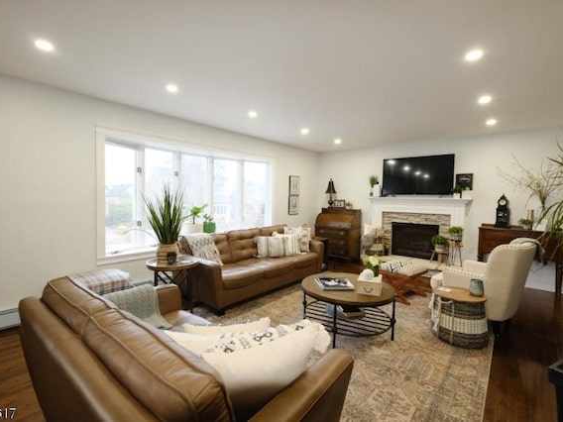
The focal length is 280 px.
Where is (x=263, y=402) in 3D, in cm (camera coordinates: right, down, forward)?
(-6, 67, 97)

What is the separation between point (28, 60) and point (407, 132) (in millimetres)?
4929

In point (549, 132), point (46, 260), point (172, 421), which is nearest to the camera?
point (172, 421)

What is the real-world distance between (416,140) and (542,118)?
72.2 inches

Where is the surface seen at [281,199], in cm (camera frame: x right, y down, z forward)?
(-1, -25, 596)

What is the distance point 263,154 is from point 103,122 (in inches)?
110

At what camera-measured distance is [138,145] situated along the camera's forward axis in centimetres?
394

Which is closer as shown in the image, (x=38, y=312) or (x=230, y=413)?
(x=230, y=413)

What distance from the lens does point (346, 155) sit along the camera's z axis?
21.3 ft

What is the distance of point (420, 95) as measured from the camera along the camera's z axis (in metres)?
3.07

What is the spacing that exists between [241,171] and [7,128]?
3314 mm

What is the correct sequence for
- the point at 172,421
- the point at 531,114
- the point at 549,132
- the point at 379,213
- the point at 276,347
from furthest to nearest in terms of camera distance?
the point at 379,213, the point at 549,132, the point at 531,114, the point at 276,347, the point at 172,421

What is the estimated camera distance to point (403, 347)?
262 centimetres

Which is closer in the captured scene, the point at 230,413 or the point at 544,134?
the point at 230,413

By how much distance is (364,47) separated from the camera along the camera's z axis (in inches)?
83.6

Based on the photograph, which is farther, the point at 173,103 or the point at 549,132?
the point at 549,132

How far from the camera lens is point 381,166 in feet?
19.6

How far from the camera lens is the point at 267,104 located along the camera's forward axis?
344 centimetres

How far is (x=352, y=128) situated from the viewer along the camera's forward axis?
4527mm

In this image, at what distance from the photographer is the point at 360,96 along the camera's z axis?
3.15 metres

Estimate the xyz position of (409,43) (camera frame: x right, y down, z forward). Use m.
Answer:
(0.94, -1.23, 2.05)

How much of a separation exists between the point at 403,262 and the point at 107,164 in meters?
4.58

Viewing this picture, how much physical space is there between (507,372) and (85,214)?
4.44 m
